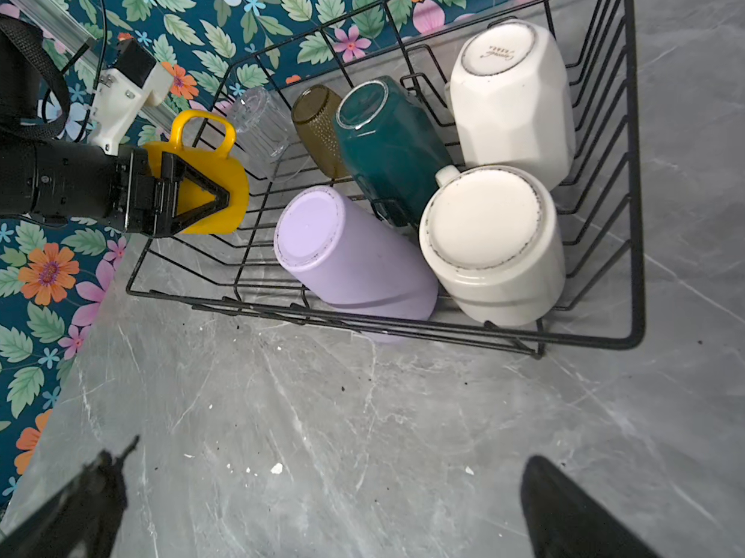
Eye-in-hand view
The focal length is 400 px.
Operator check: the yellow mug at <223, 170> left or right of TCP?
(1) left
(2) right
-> 1
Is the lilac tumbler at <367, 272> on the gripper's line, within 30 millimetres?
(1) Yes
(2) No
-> 2
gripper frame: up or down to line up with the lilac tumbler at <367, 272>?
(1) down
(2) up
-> 1
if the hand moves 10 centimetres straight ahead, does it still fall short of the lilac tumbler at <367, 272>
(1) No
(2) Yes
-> 2
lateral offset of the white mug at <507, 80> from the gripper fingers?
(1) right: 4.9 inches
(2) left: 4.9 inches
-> 1
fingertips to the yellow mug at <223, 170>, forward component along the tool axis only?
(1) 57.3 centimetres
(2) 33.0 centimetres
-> 2
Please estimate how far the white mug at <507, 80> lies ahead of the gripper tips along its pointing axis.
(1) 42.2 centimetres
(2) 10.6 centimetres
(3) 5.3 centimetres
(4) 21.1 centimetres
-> 4
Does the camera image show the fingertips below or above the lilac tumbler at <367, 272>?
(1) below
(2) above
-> 1
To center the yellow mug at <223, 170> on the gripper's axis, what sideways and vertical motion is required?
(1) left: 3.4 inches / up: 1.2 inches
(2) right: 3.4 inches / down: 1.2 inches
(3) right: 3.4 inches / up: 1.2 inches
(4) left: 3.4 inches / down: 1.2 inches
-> 4
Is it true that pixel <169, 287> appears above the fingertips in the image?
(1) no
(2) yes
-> 2
